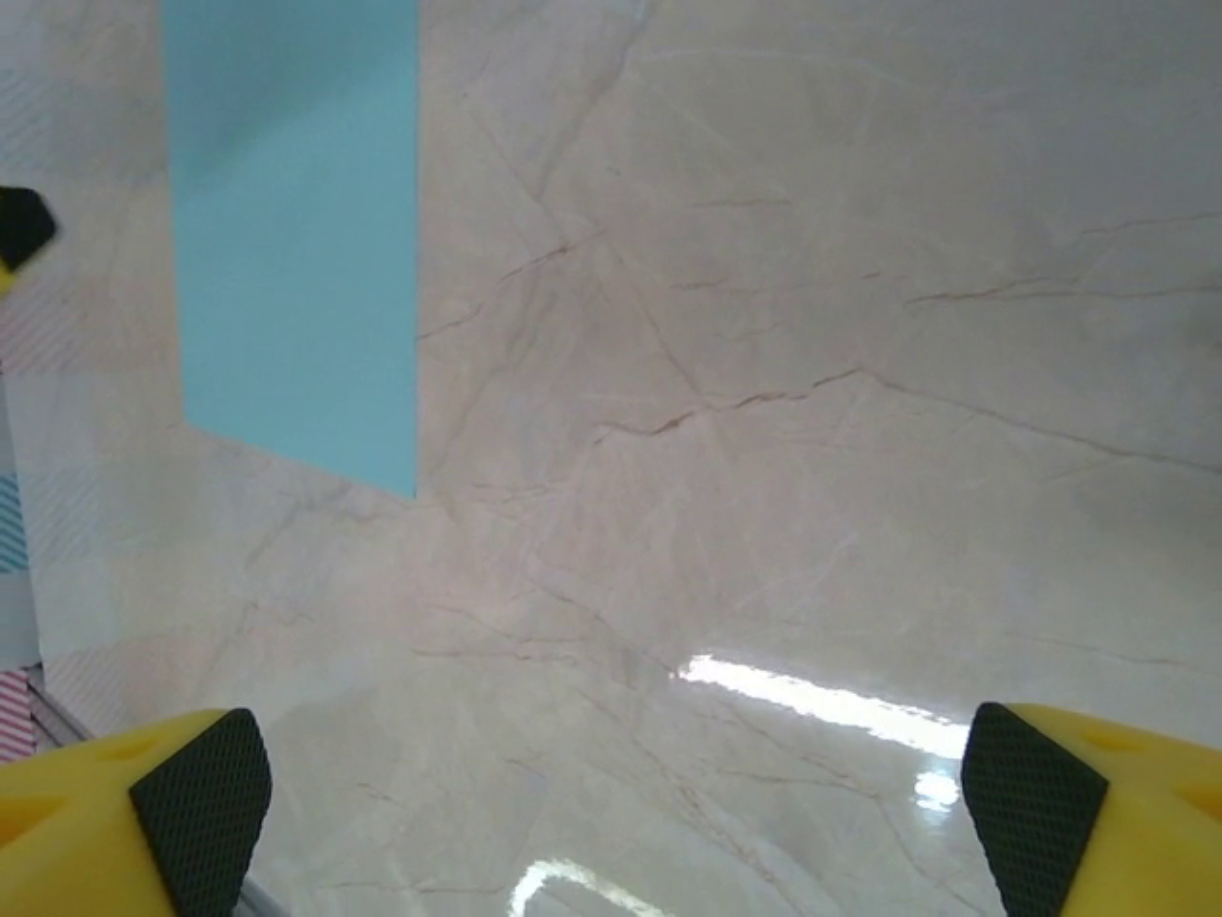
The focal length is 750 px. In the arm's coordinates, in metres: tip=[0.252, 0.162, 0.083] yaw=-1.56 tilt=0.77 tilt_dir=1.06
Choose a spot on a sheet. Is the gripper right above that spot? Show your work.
Sheet: at (296, 230)
Spot straight below the gripper: (856, 602)
Offset right in the image ~ -0.210 m
Offset up in the image ~ 0.101 m
Image right, in the arm's axes = (cos(yaw), sin(yaw)) = (cos(-1.56), sin(-1.56)) = (0.011, -1.000)
Image up, in the arm's axes = (-sin(yaw), cos(yaw)) = (1.000, 0.011)
Move = offset right * image right + offset up * image up = -0.210 * (0.011, -1.000) + 0.101 * (1.000, 0.011) = (0.099, 0.211) m
New position = tip + move = (0.252, 0.162) + (0.099, 0.211) = (0.351, 0.373) m
Distance to move = sqrt(0.099**2 + 0.211**2) = 0.233 m
Lined up (within 0.02 m)? 0.233 >= 0.02, so no
